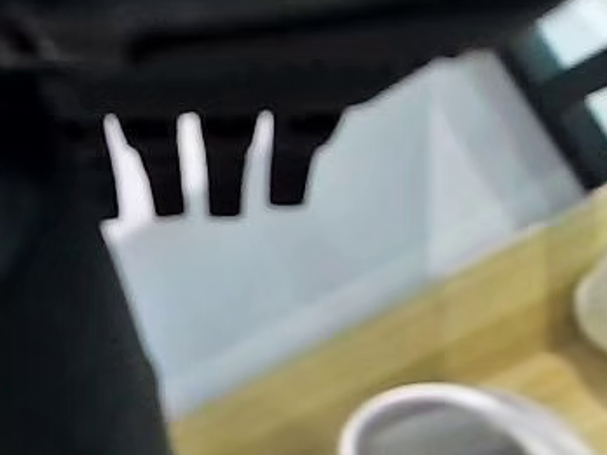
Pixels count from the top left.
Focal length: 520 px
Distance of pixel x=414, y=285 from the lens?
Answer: Somewhere near 43.0 cm.
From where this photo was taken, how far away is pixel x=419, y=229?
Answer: About 42.9 cm.
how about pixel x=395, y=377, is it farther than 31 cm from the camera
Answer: Yes
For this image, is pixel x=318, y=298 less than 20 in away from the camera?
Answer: Yes
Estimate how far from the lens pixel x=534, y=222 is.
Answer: Roughly 42.3 cm.
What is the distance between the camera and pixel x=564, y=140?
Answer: Pixel x=564, y=140 sits about 40.2 cm away.
